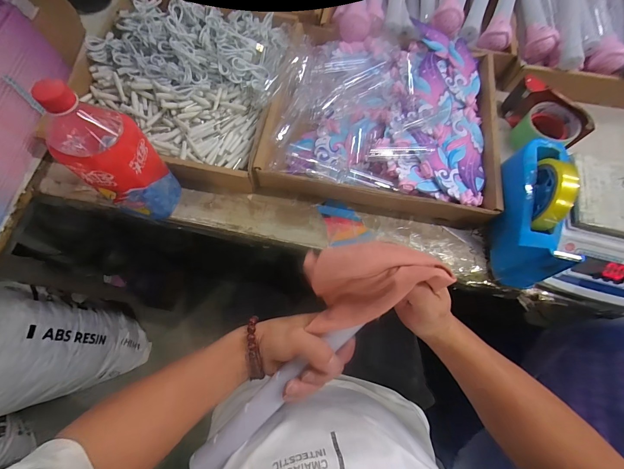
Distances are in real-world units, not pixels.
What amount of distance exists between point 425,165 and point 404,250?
23.2 cm

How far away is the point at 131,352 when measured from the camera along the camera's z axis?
99.4 centimetres

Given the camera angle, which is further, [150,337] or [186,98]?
[150,337]

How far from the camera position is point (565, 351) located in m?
0.480

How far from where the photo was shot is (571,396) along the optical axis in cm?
47.9

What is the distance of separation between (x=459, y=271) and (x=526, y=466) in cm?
23.9

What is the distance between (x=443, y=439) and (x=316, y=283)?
28.07 inches

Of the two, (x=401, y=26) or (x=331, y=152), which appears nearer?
(x=331, y=152)

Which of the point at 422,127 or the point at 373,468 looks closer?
the point at 373,468

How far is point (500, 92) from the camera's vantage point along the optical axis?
0.601 m

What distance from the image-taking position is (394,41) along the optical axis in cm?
54.0

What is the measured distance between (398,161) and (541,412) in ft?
1.132

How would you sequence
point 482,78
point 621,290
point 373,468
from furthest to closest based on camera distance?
point 482,78, point 621,290, point 373,468

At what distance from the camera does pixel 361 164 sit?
0.480m

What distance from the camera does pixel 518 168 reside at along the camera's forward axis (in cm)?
43.3

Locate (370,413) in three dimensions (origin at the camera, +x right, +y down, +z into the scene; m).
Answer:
(0.065, 0.201, 0.328)

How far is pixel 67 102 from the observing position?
290 mm

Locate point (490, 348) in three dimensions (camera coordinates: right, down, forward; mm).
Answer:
(190, 121, 310)

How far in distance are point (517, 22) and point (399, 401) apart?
773 mm

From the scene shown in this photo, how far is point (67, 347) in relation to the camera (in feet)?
2.440

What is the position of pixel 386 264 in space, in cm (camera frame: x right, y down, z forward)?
(6.7, 2.7, 26.4)

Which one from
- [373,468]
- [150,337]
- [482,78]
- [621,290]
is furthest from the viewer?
[150,337]

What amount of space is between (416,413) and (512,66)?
2.152 feet
